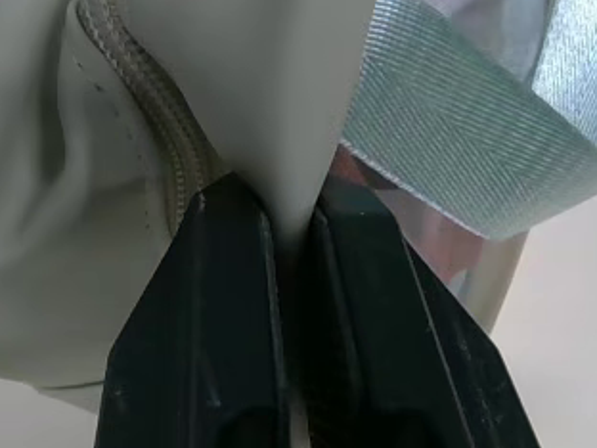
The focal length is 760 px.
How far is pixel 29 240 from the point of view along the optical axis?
4.02 inches

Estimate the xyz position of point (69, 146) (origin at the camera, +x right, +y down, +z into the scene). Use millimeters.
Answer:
(-30, -10, 98)

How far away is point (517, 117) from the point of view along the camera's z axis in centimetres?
12.1

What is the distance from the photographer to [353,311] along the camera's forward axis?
0.069m

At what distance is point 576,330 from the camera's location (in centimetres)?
21.3

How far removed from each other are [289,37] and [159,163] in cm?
3.0

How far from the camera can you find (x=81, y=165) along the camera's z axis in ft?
0.318

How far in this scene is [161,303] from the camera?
0.223 ft

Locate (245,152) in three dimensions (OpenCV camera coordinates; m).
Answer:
(-0.006, -0.008, 0.080)

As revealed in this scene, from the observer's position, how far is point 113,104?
0.094 m

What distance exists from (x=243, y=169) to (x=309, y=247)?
0.011 m

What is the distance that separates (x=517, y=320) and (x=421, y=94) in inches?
4.84

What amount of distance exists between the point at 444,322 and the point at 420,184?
0.168 ft

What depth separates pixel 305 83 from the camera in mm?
77

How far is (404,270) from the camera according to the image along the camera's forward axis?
7.2 centimetres

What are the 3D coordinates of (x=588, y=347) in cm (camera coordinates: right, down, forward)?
(7.5, 3.2, 21.2)

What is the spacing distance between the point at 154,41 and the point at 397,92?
0.036 m
